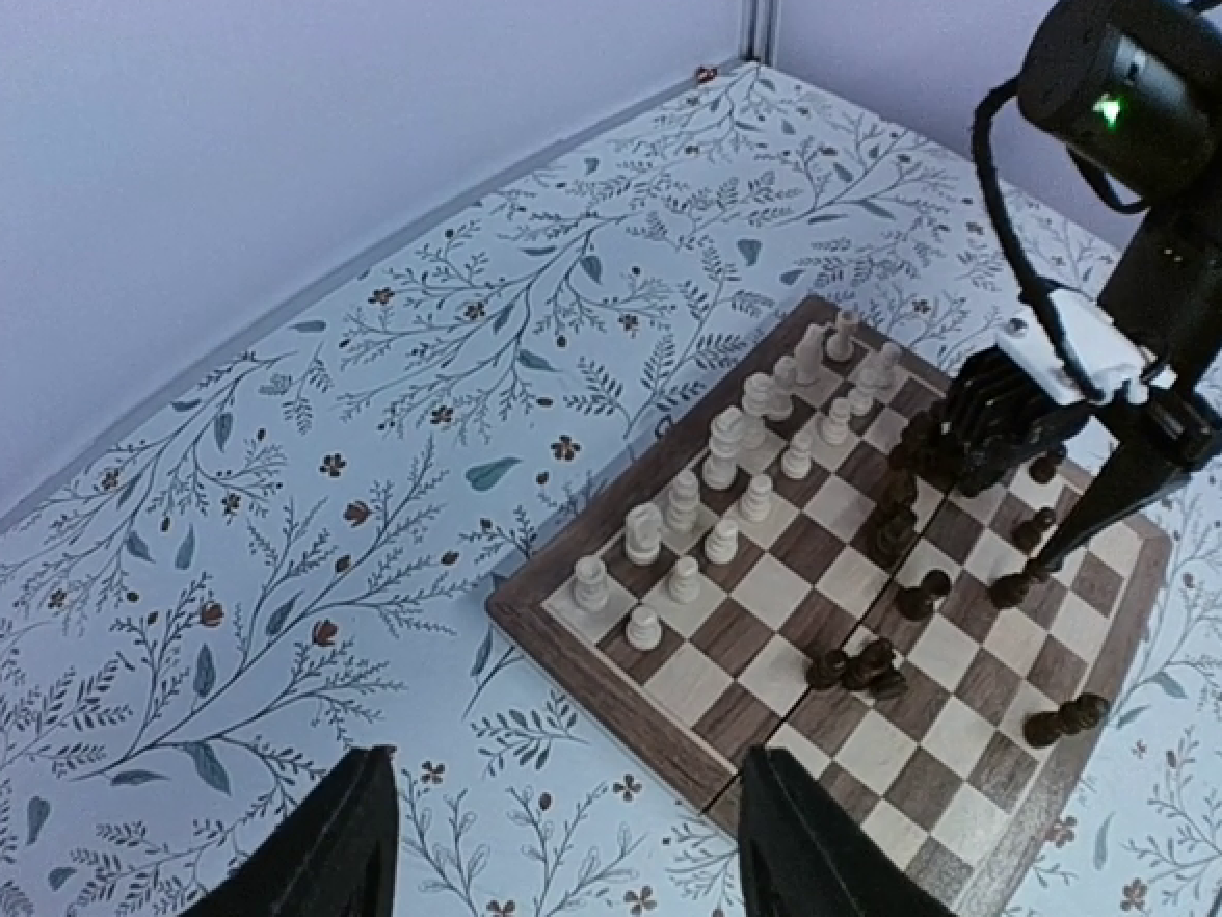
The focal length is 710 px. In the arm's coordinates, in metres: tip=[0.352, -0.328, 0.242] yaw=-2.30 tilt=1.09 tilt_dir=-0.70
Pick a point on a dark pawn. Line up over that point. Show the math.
Dark pawn: at (1025, 537)
Spot straight below the gripper: (599, 850)
Error right in the picture ≈ 0.230 m
Error up in the picture ≈ 0.127 m
Picture right, in the arm's axes = (cos(yaw), sin(yaw)) = (cos(-2.30), sin(-2.30)) = (-0.666, -0.746)
Picture up, in the arm's axes = (-sin(yaw), cos(yaw)) = (0.746, -0.666)
Move = error right × picture right + error up × picture up = 0.230 × (-0.666, -0.746) + 0.127 × (0.746, -0.666) = (-0.058, -0.256) m
New position = tip + move = (0.352, -0.328) + (-0.058, -0.256) = (0.294, -0.584) m
Length of the move = √((-0.058)² + (-0.256)²) = 0.262 m
Lined up to begin with (within 0.02 m)? 0.262 ≥ 0.02, so no
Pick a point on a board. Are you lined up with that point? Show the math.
Board: at (934, 768)
Spot straight below the gripper: (599, 850)
Error right in the picture ≈ 0.153 m
Error up in the picture ≈ 0.020 m
Picture right, in the arm's axes = (cos(yaw), sin(yaw)) = (cos(-2.30), sin(-2.30)) = (-0.666, -0.746)
Picture up, in the arm's axes = (-sin(yaw), cos(yaw)) = (0.746, -0.666)
Move = error right × picture right + error up × picture up = 0.153 × (-0.666, -0.746) + 0.020 × (0.746, -0.666) = (-0.087, -0.127) m
New position = tip + move = (0.352, -0.328) + (-0.087, -0.127) = (0.265, -0.455) m
Length of the move = √((-0.087)² + (-0.127)²) = 0.154 m
Lined up (within 0.02 m)? 0.154 ≥ 0.02, so no
